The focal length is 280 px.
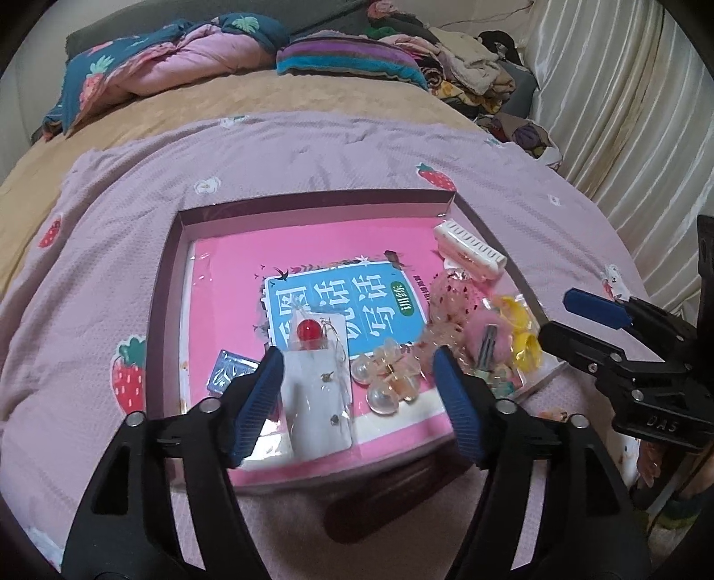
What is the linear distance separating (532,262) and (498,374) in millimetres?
192

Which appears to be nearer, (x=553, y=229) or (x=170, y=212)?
(x=170, y=212)

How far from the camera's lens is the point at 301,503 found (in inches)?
4.98

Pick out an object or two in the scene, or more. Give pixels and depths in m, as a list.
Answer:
- white earring card (319, 397): 0.149 m
- shallow box (166, 286): 0.177 m
- lilac blanket (313, 152): 0.360 m

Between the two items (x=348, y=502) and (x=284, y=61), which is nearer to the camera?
(x=348, y=502)

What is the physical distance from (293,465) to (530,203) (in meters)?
0.49

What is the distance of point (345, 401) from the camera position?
6.38 inches

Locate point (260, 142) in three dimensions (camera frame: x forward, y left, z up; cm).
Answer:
(35.8, 14.6, 21.6)

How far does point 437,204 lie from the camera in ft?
0.99

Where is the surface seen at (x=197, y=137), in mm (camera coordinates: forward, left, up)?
(348, 261, 243)

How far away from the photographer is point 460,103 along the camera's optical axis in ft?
4.27

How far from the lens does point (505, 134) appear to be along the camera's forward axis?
3.891 ft

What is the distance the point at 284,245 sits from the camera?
0.25m

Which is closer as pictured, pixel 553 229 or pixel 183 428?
pixel 183 428

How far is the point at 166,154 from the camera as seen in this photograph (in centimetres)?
31.3

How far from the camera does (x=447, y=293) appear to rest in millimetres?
200

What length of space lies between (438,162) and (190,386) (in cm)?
44.6

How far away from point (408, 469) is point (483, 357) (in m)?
0.09
